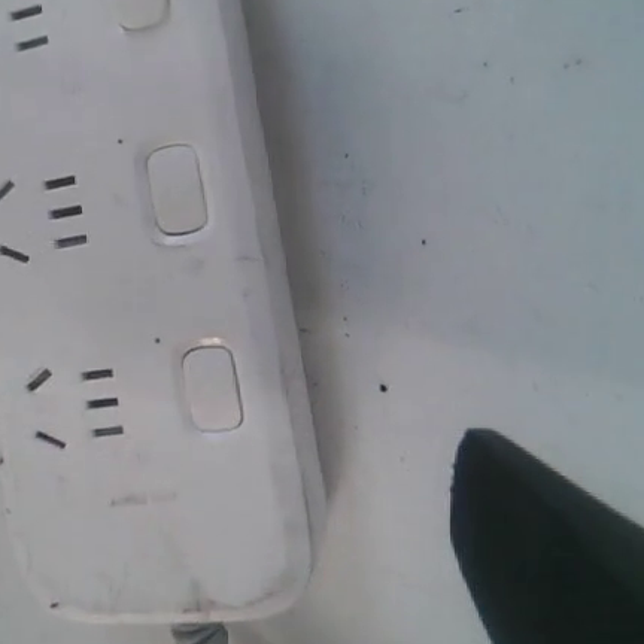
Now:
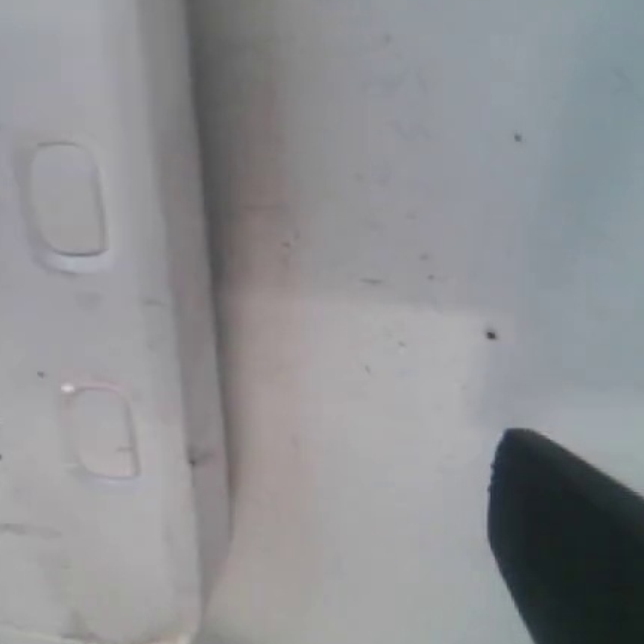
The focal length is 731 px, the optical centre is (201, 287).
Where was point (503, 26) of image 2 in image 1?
[425, 156]
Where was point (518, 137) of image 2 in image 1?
[425, 237]
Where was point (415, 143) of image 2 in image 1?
[352, 227]
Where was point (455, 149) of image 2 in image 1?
[380, 237]
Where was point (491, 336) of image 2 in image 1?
[386, 387]
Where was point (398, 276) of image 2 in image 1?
[324, 327]
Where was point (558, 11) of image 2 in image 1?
[464, 153]
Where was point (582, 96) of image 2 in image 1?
[473, 215]
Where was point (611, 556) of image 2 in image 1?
on the gripper
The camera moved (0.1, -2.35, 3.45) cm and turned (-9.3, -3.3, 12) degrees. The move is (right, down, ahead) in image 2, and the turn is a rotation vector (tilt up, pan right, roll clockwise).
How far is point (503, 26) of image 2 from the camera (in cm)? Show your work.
Match in image 1: (425, 156)
Lens distortion: small
Without the rotation = (425, 156) rotated by (9.3, 3.3, -12) degrees = (437, -27)
Shift in x = 437 − 503 = -66 px
Pixels from centre = 437 − 201 = 236 px
Depth = (focal length × move right − pixels from centre × move ahead) ÷ shift = (731 × 0.1 − 236 × 3.45) ÷ (-66) = (73.1 − 814.2) ÷ (-66) = -741.1 ÷ (-66) = 11.2 cm
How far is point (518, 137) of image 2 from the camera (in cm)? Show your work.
Match in image 1: (425, 237)
Lens distortion: small
Without the rotation = (425, 237) rotated by (9.3, 3.3, -12) degrees = (450, 61)
Shift in y = 61 − 137 = -76 px
Pixels from centre = 61 − 287 = -226 px
Depth = (focal length × move down − pixels from centre × move ahead) ÷ shift = (731 × (-2.35) − (-226) × 3.45) ÷ (-76) = (-1717.85 − (-779.7)) ÷ (-76) = -938.15 ÷ (-76) = 12.3 cm
